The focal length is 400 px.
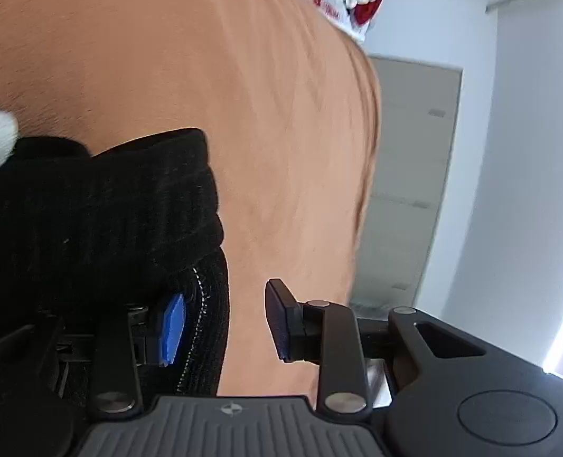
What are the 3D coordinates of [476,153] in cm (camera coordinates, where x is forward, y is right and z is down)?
(352.4, 193.8, -68.8)

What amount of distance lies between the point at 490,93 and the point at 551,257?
66.43 inches

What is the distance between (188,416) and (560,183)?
3189 millimetres

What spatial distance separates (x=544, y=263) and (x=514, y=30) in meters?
1.995

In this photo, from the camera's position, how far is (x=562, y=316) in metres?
2.285

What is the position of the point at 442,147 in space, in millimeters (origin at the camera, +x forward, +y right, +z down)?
(3331, 1473, -699)

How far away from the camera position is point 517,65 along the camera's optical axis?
283.8 centimetres

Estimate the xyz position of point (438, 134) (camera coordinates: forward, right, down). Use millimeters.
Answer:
(3304, 1429, -807)

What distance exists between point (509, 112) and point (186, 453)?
3.770m

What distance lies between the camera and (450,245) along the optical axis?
12.747 feet

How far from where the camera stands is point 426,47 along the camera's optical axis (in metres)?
3.309

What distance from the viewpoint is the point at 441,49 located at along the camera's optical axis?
3273mm

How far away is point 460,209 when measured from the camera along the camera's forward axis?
374.0cm

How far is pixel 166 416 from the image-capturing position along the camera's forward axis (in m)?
0.064

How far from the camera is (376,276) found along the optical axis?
12.966 ft

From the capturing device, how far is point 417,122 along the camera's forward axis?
130.33 inches

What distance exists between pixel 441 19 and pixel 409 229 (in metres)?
2.036
